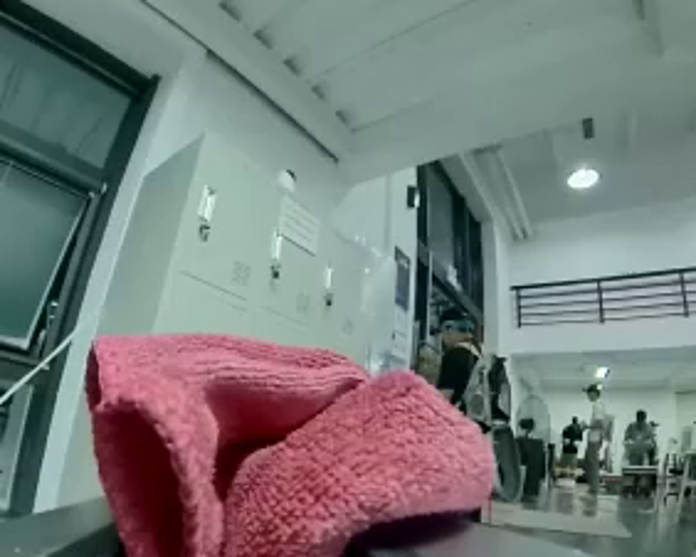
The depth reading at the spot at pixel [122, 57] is one hundred forty-nine centimetres.
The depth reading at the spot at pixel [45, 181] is one hundred twenty-one centimetres.
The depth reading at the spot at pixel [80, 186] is one hundred twenty-eight centimetres.
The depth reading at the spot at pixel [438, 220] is four hundred ninety-six centimetres.
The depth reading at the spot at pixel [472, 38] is one hundred seventy-seven centimetres.
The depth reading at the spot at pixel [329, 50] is one hundred eighty-nine centimetres.
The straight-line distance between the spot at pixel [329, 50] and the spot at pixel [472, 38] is seventy-four centimetres.
